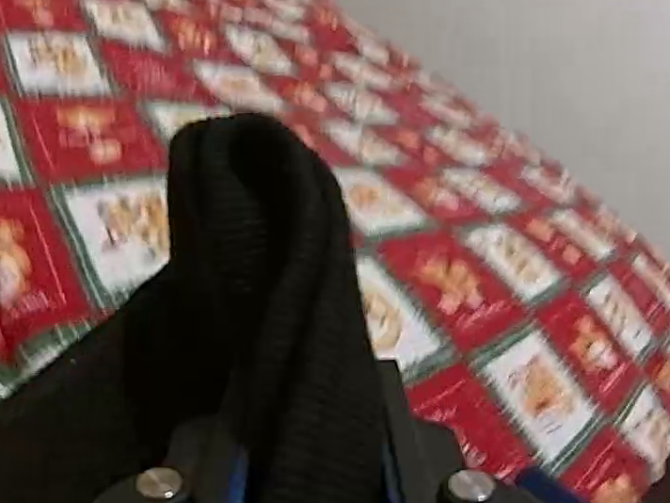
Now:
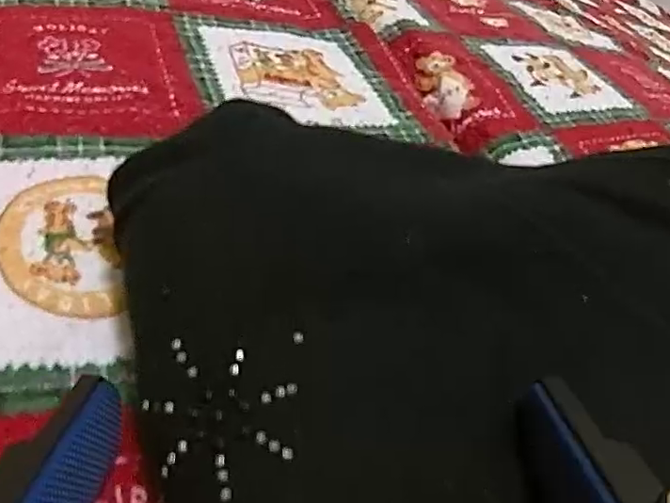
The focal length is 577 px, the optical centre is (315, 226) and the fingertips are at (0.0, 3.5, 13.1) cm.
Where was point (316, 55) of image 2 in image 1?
out of view
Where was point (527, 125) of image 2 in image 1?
[72, 315]
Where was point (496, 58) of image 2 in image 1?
[75, 215]
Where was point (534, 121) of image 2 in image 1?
[84, 306]
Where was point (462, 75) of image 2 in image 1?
[24, 252]
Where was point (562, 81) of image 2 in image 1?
[143, 235]
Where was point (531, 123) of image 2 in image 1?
[79, 311]
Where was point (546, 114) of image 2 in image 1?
[102, 293]
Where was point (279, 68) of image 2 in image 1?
out of view
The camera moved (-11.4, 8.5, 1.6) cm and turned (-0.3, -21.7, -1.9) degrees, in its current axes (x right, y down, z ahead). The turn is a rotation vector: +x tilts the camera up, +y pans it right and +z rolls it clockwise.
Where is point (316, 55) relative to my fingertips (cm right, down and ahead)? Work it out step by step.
Match in image 1: out of view, so can't triangulate
Depth ≈ 26.2 cm
Right of the camera ≈ 0.0 cm
Down from the camera ≈ -8.0 cm
From the fingertips = (right, down, depth) - fingertips = (0.0, -8.0, 26.2) - (0.0, 3.5, 13.1) = (0.0, -11.5, 13.1) cm
Is that point where the fingertips would close? no
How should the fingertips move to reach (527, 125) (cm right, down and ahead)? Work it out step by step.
Match in image 1: (72, 315)
Lens distortion: too large to triangulate
Depth ≈ 25.6 cm
Right of the camera ≈ 10.0 cm
Down from the camera ≈ -4.7 cm
From the fingertips = (right, down, depth) - fingertips = (10.0, -4.7, 25.6) - (0.0, 3.5, 13.1) = (10.0, -8.2, 12.5) cm
Is that point where the fingertips would close? no
